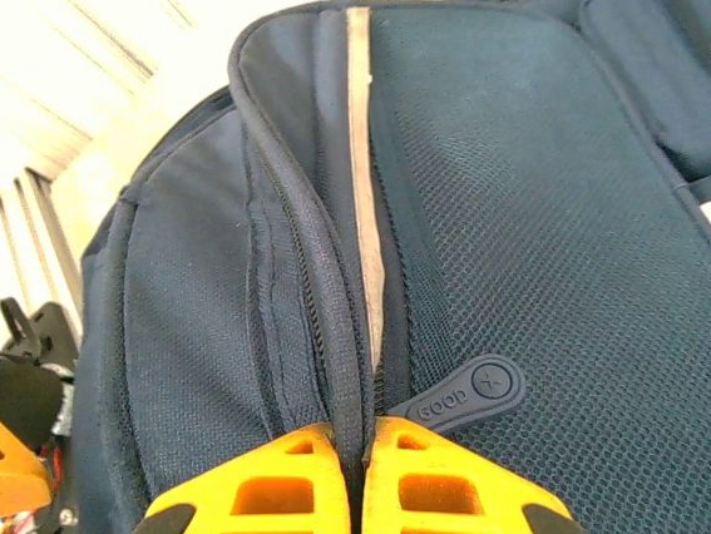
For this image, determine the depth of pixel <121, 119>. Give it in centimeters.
52.0
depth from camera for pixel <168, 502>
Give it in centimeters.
6.4
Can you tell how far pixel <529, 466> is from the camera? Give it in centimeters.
11.9
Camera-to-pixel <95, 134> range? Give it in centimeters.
58.6
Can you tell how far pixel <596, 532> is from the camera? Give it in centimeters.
11.4
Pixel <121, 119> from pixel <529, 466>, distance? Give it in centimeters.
53.7
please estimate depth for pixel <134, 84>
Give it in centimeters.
57.7
